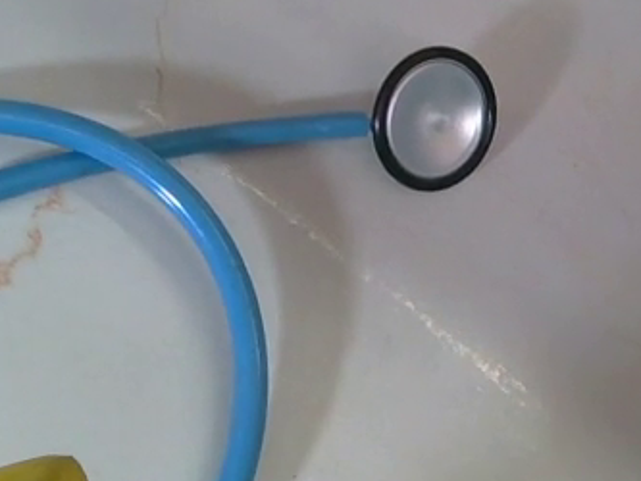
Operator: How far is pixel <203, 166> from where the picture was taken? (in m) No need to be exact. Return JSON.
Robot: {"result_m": 0.22}
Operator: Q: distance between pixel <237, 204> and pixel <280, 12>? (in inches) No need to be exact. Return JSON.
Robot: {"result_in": 3}
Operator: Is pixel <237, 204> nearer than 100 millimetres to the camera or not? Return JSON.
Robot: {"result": false}
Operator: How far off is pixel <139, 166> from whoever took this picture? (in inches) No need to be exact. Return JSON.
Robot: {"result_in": 8}
